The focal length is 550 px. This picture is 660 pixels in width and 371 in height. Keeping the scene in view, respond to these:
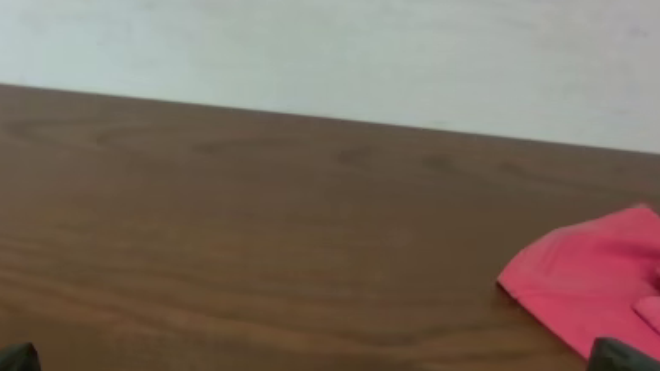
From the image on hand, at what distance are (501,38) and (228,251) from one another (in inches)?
14.06

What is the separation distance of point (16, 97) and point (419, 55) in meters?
0.445

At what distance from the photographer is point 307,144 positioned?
55.8cm

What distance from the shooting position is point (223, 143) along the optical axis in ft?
1.788

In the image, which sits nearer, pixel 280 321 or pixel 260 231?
pixel 280 321

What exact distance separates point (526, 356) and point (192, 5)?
45.4 centimetres

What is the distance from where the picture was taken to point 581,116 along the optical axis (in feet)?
1.962

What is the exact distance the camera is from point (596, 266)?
0.426 meters

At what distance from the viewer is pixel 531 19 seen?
0.553 meters

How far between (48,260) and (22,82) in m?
0.350

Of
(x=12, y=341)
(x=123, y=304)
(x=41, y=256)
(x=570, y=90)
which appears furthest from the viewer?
(x=570, y=90)

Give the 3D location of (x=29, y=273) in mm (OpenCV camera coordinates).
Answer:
(-200, 59, 356)

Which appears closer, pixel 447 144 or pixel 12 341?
pixel 12 341

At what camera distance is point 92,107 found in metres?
0.589

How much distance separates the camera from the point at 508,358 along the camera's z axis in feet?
1.099

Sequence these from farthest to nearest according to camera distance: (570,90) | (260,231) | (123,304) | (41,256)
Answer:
(570,90)
(260,231)
(41,256)
(123,304)

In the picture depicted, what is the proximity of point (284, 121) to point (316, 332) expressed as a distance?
0.313m

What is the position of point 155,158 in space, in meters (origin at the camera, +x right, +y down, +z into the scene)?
(-0.162, -0.025, 0.505)

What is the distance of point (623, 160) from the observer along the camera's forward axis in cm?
59.9

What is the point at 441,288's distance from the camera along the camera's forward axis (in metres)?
0.386

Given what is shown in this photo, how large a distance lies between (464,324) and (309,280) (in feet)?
0.346

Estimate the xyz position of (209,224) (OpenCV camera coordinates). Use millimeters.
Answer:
(-94, 30, 425)

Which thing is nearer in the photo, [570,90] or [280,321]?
[280,321]
